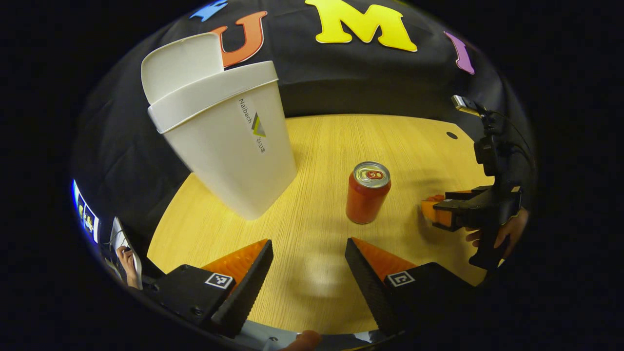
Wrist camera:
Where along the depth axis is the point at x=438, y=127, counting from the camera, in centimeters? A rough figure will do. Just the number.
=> 47
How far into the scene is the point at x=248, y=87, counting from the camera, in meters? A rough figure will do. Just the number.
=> 0.16
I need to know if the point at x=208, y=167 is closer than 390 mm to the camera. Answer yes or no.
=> yes
